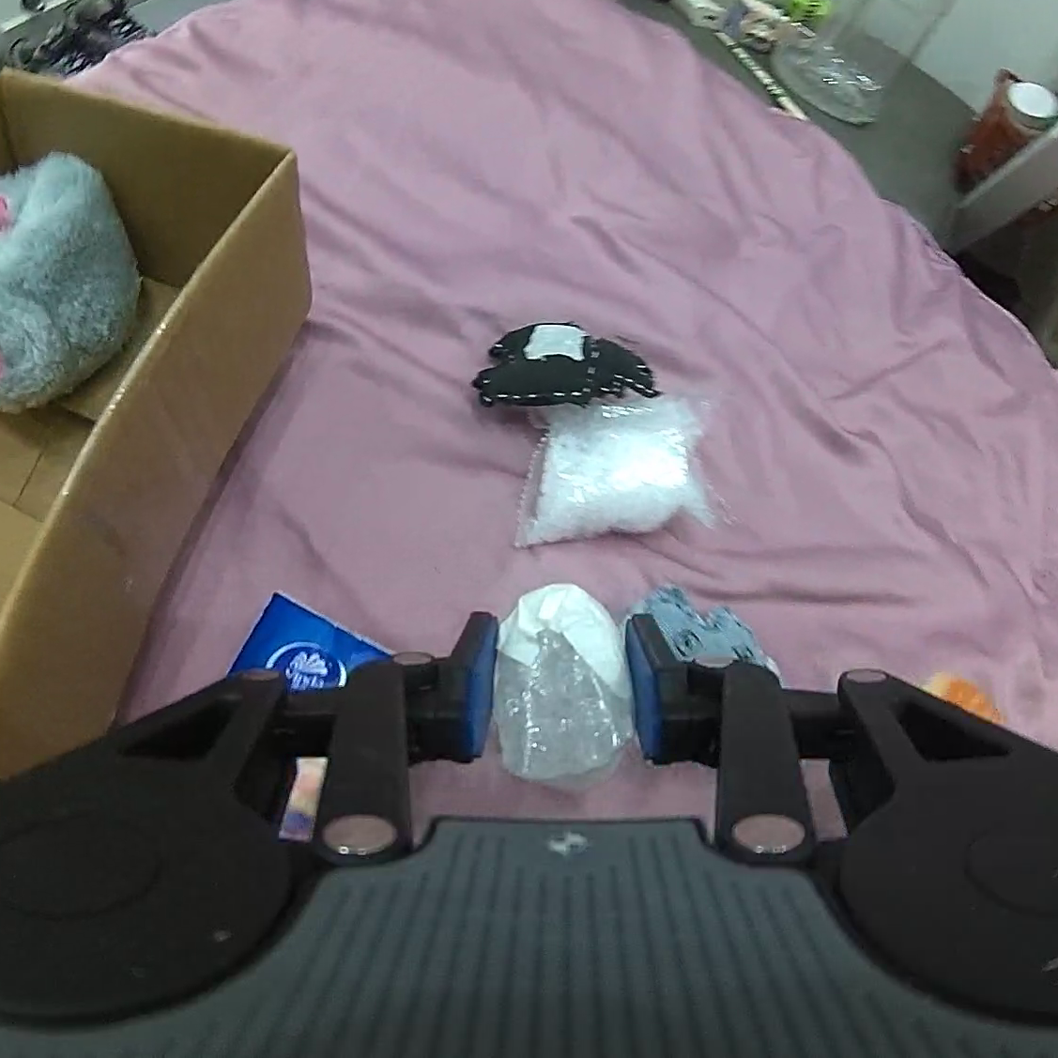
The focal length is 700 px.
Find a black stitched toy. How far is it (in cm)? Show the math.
Position in the image: (561, 366)
Edges: (487, 367), (643, 360)
Span in pixels = √((643 - 487)² + (367 - 360)²) = 156 px
Actual span ≈ 6.3 cm
Depth = focal length × actual span / span in pixels = 700 × 6.3 / 156 = 28.3 cm
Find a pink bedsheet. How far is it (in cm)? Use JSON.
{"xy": [476, 165], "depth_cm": 34.1}
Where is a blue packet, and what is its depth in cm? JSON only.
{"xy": [299, 661], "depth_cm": 19.7}
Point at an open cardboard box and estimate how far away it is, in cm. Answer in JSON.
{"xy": [131, 440], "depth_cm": 15.5}
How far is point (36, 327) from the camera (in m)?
0.178
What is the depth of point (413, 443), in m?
0.264
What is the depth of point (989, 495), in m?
0.342
